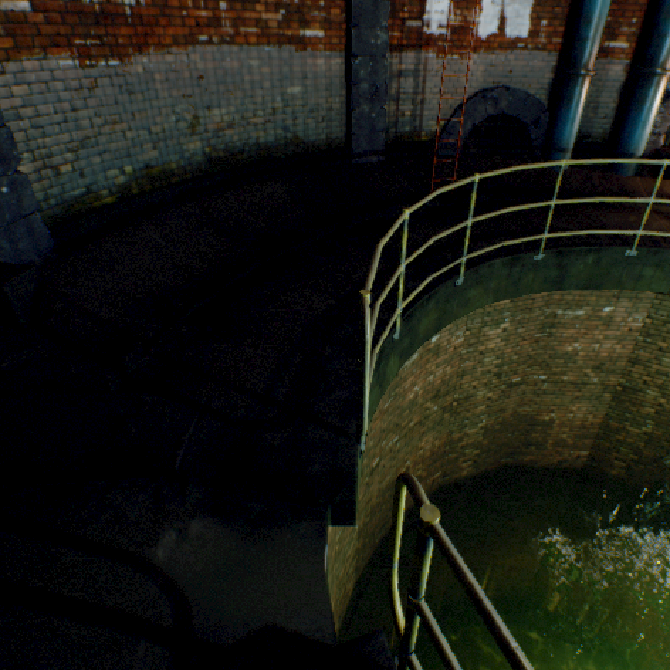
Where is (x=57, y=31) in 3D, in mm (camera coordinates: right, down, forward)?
(-2545, -2828, 4314)

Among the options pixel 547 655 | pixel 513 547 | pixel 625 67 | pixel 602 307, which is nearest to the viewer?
pixel 602 307

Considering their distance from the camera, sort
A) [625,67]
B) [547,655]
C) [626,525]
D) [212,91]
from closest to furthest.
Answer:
[212,91], [625,67], [626,525], [547,655]

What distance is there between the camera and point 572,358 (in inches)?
296

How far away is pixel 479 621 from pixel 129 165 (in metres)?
13.1

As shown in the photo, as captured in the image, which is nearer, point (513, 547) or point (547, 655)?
point (513, 547)

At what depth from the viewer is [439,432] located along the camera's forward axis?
780cm

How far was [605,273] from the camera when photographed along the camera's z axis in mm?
6223

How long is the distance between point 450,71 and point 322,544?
7718 millimetres

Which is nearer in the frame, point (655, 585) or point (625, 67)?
point (625, 67)

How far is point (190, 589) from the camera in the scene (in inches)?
113

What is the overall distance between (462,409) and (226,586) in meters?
5.61

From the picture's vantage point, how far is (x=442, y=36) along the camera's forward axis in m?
7.17

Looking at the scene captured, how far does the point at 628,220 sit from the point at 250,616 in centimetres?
741

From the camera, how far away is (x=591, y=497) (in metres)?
9.37

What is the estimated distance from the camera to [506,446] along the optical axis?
884 centimetres

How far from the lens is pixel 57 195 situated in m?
4.77

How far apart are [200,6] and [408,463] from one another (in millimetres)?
7033

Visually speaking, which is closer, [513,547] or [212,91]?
[212,91]

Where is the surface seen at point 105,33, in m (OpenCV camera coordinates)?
(-2.30, -3.08, 4.67)

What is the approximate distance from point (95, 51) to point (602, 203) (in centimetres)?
765

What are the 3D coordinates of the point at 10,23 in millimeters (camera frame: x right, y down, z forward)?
(-2723, -2660, 3981)

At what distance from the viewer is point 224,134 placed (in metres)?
6.24
